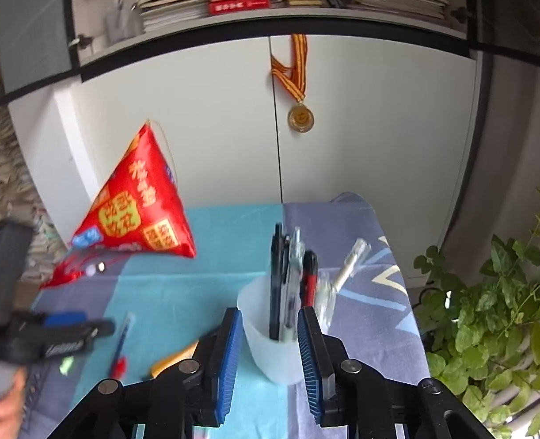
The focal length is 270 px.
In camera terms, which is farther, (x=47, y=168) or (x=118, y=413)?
(x=47, y=168)

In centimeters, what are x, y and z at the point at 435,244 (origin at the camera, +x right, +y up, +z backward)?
(55.8, -7.3, -79.9)

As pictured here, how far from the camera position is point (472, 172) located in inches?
26.32

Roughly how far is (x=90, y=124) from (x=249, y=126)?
1.458 feet

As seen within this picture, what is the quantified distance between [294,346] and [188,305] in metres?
0.188

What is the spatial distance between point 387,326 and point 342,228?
0.610 feet

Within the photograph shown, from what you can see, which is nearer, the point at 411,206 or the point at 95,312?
the point at 95,312

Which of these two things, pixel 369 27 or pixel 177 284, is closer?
pixel 177 284

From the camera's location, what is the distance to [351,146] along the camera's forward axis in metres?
0.636

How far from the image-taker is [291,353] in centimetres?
18.9

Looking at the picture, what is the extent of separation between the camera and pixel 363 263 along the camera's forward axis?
356mm

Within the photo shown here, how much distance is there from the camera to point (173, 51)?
20.47 inches

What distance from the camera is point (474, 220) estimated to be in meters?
0.674

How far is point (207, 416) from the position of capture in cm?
5.8

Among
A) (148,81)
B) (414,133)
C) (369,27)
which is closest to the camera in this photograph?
(369,27)

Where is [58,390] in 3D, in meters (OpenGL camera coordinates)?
(-0.267, -0.203, -0.209)

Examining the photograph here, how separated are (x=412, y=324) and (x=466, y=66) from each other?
645 mm

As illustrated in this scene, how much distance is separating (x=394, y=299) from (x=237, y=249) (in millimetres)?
235

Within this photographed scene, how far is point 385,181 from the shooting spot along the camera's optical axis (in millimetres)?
686

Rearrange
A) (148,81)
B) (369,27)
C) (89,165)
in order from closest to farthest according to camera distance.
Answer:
1. (369,27)
2. (148,81)
3. (89,165)

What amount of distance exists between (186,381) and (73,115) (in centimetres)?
79.2

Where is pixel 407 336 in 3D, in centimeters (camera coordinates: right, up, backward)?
(15.6, -12.9, -25.9)

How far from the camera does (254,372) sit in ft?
0.811
